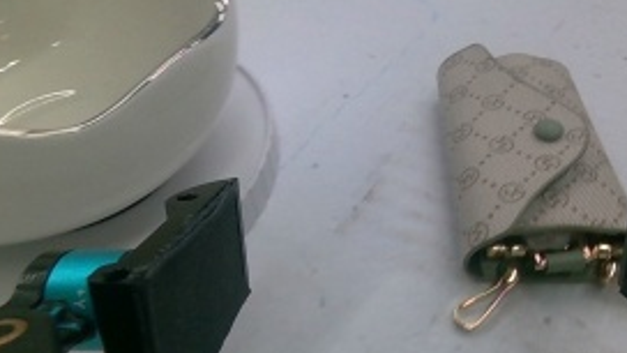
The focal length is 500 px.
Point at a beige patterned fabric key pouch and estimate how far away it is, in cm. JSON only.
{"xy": [540, 199], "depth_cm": 16.5}
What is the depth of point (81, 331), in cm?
7.3
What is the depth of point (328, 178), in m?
0.203
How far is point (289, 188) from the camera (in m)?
0.199
